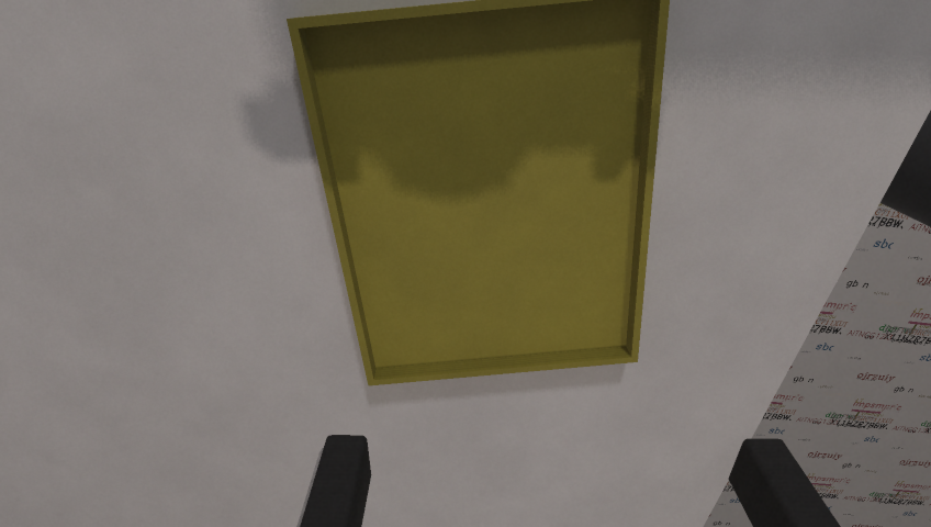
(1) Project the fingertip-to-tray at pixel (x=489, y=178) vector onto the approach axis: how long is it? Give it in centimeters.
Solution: about 13.7 centimeters
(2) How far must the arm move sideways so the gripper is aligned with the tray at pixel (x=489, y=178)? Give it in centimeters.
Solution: left by 1.0 centimeters
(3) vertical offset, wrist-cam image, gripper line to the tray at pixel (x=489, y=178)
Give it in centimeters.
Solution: up by 1.9 centimeters
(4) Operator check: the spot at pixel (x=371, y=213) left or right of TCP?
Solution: left
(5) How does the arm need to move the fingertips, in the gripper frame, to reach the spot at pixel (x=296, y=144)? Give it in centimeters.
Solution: left by 9.5 centimeters, then up by 3.5 centimeters, then forward by 13.8 centimeters
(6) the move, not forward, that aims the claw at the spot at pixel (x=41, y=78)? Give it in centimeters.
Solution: left by 19.3 centimeters, then up by 6.3 centimeters
